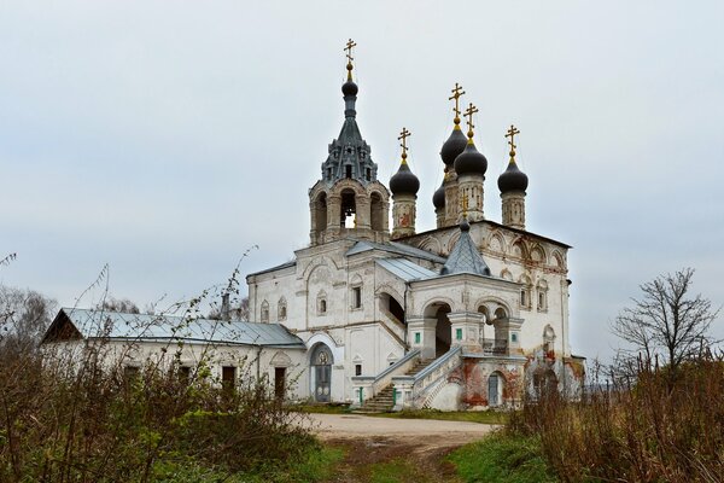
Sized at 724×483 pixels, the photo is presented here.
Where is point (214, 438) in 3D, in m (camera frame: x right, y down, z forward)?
(-1.43, 1.91, 6.87)

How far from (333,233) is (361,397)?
27.1 feet

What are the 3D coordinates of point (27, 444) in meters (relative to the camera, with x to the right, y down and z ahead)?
(-2.08, 1.26, 4.40)

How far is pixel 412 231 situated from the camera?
111 ft

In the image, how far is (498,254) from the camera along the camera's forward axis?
29.4 m

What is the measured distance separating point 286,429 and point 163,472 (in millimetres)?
3482

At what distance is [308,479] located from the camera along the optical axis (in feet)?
27.5

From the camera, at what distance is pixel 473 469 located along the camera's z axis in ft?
29.5

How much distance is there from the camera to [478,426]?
15.5 meters

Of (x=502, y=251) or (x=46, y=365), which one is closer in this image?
(x=46, y=365)

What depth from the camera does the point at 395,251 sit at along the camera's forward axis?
2627 cm

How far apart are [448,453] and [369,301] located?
14.9 meters

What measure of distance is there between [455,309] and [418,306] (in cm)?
168

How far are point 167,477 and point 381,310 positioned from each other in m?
19.2

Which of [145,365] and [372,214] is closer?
[145,365]

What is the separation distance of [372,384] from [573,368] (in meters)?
13.7

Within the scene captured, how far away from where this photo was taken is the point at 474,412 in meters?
20.1

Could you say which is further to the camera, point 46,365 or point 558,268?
point 558,268

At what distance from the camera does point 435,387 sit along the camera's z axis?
20109 millimetres

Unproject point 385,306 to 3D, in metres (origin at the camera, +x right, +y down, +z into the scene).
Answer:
(0.83, 2.27, 25.02)

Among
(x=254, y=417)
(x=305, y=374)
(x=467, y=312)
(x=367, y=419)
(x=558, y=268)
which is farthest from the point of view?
(x=558, y=268)

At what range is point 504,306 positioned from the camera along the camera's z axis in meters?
22.9

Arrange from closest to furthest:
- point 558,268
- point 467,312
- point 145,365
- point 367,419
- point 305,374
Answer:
point 145,365 → point 367,419 → point 467,312 → point 305,374 → point 558,268
